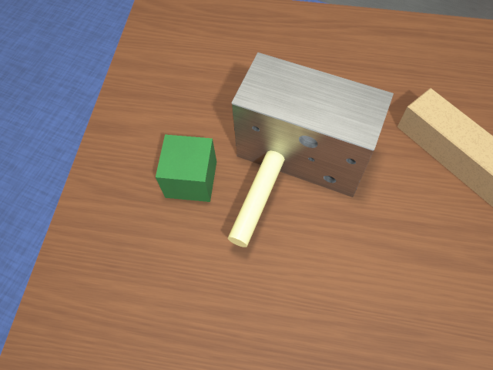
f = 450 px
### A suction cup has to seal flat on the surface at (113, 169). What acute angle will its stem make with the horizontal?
~90°.

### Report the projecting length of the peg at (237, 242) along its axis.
~6.4 cm.

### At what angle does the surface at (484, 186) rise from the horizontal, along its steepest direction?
~90°.

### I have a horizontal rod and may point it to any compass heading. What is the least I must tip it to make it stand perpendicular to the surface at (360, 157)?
~0°.

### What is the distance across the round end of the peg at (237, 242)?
~1.3 cm.

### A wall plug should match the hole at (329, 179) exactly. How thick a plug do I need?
~0.9 cm.

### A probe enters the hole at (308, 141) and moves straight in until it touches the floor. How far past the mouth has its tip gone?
~0.4 cm.

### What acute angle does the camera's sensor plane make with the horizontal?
~26°.

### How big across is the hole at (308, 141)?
~1.2 cm.

